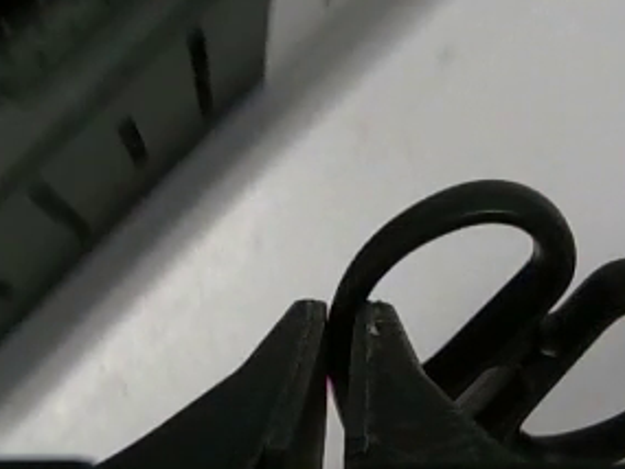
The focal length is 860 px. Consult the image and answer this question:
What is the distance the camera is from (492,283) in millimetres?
361

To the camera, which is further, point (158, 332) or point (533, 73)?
point (533, 73)

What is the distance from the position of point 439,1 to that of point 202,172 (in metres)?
0.130

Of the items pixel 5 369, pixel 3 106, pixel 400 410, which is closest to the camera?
pixel 400 410

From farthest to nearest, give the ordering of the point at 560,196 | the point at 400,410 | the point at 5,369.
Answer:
the point at 560,196
the point at 5,369
the point at 400,410

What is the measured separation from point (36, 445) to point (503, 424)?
0.231m

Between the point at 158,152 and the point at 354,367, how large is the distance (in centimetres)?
20.9

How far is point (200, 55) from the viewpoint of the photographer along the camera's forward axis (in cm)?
26.3

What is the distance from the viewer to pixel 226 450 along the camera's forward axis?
0.273 feet

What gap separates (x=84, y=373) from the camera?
341 mm

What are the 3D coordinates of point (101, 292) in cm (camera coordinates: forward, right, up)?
(34.7, -8.2, -2.3)

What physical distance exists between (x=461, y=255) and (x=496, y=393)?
20.7 centimetres

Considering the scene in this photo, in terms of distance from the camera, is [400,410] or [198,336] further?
[198,336]

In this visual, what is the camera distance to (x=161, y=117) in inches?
10.90

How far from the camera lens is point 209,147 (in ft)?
1.182

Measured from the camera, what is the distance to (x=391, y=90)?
1.219 ft

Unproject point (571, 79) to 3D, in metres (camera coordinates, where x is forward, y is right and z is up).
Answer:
(0.380, 0.117, 0.070)

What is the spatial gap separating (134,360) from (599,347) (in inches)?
7.57

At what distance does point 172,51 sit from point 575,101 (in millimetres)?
210

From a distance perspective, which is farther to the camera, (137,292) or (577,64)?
(577,64)

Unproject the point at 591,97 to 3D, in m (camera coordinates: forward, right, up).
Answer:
(0.379, 0.126, 0.062)

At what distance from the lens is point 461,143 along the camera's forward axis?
37.0 cm

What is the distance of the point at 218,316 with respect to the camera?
0.349 m
